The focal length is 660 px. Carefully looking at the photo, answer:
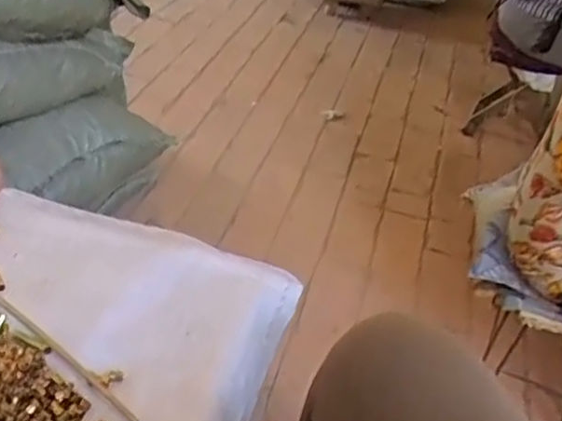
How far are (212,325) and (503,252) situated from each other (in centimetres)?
67.1

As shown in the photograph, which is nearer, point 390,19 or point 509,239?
point 509,239

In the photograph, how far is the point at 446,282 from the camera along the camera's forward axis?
5.189ft

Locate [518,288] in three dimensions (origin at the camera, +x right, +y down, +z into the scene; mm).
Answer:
(393, 128, 1113)

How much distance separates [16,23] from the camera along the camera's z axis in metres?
0.99

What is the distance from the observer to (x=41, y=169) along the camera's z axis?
3.617ft

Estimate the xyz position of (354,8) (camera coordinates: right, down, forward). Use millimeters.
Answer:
(271, -747, 2427)

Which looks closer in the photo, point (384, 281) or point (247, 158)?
point (384, 281)

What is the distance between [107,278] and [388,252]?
3.408 ft

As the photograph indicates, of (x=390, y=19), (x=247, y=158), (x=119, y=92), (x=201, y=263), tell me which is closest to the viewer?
(x=201, y=263)

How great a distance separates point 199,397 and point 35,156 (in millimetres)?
701

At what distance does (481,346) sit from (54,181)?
0.95 metres

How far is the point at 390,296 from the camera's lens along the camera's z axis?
153.9 cm

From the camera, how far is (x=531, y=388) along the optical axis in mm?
1234

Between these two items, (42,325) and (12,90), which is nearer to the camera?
(42,325)

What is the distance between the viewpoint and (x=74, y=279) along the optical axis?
623 mm

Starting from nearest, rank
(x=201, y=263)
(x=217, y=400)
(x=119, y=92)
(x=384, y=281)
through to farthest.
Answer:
(x=217, y=400) < (x=201, y=263) < (x=119, y=92) < (x=384, y=281)

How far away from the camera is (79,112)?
46.70 inches

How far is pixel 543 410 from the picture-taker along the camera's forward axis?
4.080ft

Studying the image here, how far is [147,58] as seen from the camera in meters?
1.90

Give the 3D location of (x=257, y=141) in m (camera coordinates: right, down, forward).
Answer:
(-0.067, -0.198, 1.868)

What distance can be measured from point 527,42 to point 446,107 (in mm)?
378

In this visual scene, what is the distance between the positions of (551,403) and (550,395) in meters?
0.02
